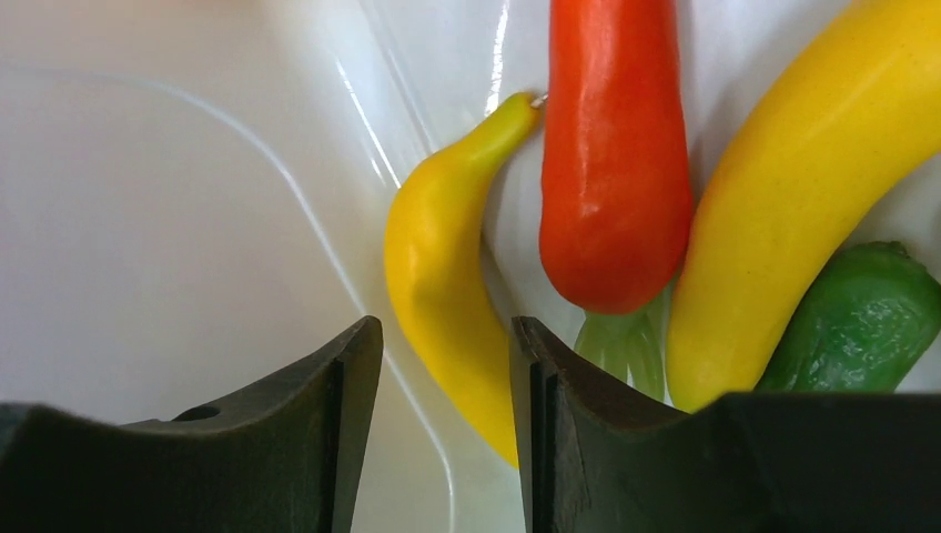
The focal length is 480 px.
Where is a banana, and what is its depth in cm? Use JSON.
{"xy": [838, 133], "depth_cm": 9.1}
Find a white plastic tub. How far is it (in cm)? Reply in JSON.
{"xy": [220, 127], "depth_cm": 15.7}
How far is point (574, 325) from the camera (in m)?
0.177
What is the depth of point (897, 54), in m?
0.083
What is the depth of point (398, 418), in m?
0.192
